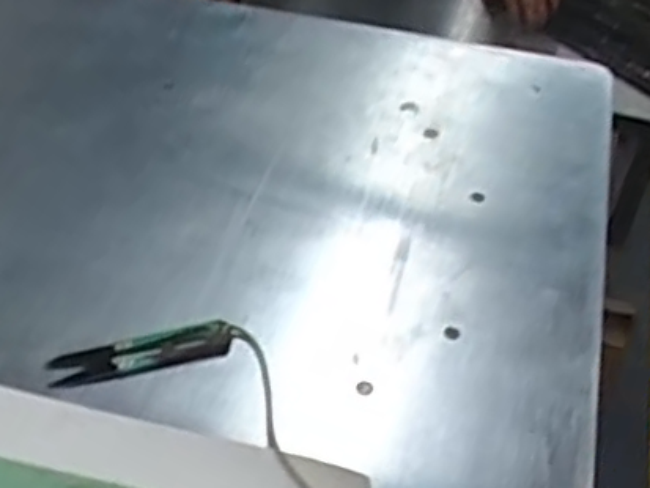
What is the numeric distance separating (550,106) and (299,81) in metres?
0.198

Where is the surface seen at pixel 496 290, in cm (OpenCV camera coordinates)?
(10.9, 3.0, 58.2)

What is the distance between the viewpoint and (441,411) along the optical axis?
0.522 m

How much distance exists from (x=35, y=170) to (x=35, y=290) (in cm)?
11.1

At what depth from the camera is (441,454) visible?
49.9 centimetres

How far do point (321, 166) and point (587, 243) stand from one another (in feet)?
0.630

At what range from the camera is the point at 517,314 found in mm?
571

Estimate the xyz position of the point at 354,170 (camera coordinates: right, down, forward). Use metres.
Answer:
(0.021, -0.052, 0.658)

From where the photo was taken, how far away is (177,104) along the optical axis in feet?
2.300

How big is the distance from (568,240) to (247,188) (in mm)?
223

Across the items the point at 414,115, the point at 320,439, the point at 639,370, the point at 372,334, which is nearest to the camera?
the point at 320,439

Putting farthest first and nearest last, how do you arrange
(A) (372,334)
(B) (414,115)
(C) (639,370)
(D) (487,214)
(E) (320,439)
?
1. (C) (639,370)
2. (B) (414,115)
3. (D) (487,214)
4. (A) (372,334)
5. (E) (320,439)

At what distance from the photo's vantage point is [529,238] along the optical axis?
23.93 inches

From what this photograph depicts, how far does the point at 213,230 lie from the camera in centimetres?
61.2

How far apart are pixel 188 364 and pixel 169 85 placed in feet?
0.849

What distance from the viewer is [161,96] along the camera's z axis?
27.60 inches

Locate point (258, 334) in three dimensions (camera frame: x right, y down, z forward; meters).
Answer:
(-0.040, 0.055, 0.558)

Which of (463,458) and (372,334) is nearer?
(463,458)

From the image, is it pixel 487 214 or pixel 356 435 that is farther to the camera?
pixel 487 214

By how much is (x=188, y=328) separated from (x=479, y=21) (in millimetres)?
913

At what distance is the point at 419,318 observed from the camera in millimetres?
570

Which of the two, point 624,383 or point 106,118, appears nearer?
point 106,118

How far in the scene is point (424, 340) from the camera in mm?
560
